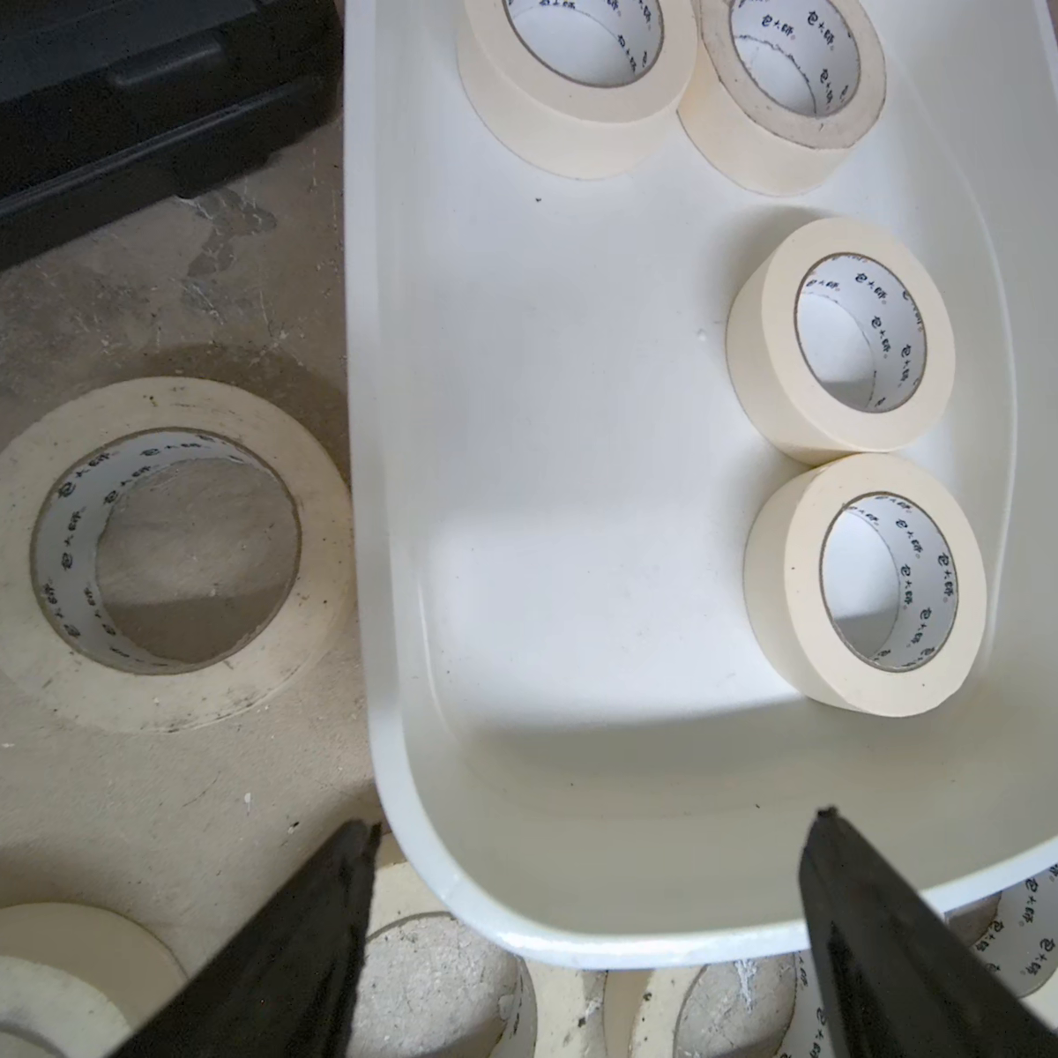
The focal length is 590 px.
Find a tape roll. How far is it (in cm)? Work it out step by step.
Position in the image: (135, 428)
Edge pixels: (156, 378), (156, 730)
Span in the image = 730 - 378 = 352 px
True span ≈ 11.3 cm
Depth = focal length * true span / span in the image = 590 * 11.3 / 352 = 18.9 cm
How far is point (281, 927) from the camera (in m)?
0.071
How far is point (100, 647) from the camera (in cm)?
20.2
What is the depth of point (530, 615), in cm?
26.7
